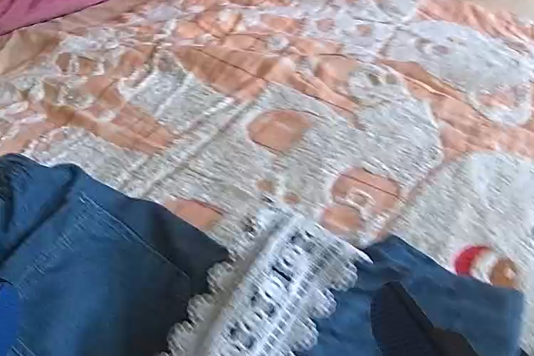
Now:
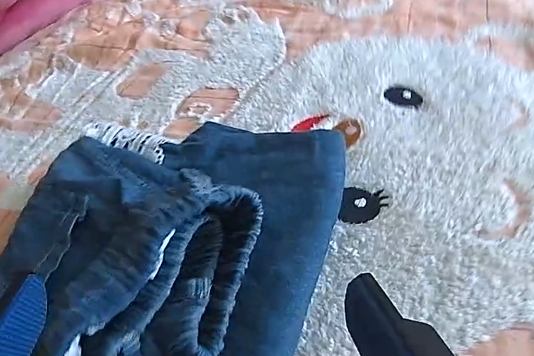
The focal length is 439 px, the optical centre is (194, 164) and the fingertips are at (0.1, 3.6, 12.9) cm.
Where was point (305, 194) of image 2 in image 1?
out of view
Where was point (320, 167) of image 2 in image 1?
[508, 330]
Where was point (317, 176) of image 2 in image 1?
[504, 339]
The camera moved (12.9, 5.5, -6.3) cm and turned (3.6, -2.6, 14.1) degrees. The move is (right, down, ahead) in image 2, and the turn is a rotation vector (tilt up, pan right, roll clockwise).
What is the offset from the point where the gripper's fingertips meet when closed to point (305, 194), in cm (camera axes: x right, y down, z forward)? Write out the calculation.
In image 1: out of view, so can't triangulate
Depth ~ 22.8 cm
Right of the camera = (x - centre x) * depth / focal length = (305 - 194) * 22.8 / 439 = 5.8 cm
Down from the camera = (y - centre y) * depth / focal length = (194 - 164) * 22.8 / 439 = 1.6 cm
Offset = (right, down, depth) - fingertips = (5.8, 1.6, 22.8) - (0.1, 3.6, 12.9) = (5.7, -2.0, 9.9) cm
Between the fingers? no
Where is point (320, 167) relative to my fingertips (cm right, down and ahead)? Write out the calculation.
In image 1: (508, 330)
Lens distortion: too large to triangulate
Depth ~ 23.1 cm
Right of the camera ~ 6.8 cm
Down from the camera ~ 0.2 cm
Offset = (right, down, depth) - fingertips = (6.8, 0.2, 23.1) - (0.1, 3.6, 12.9) = (6.7, -3.4, 10.2) cm
Between the fingers? no
